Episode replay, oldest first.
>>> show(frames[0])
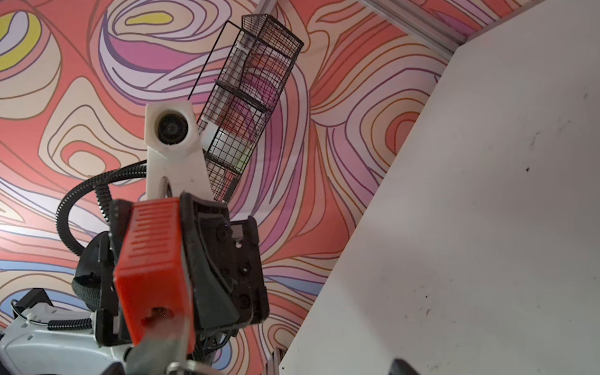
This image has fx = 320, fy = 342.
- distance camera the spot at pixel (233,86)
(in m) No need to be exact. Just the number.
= 0.62
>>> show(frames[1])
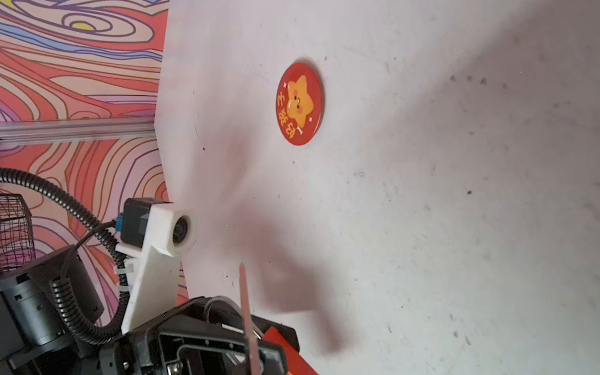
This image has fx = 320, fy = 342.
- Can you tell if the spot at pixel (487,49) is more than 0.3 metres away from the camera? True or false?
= False
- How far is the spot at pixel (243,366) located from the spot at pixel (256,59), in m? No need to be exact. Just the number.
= 0.23
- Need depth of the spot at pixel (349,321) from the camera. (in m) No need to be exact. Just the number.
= 0.20
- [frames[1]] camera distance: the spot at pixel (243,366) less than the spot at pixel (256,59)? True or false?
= True
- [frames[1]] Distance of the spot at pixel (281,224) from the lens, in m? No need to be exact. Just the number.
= 0.26
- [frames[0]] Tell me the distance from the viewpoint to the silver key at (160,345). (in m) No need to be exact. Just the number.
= 0.09
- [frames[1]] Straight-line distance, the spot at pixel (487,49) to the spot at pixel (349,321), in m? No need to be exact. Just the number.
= 0.15
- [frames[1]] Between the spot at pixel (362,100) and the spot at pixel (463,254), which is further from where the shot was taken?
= spot at pixel (362,100)
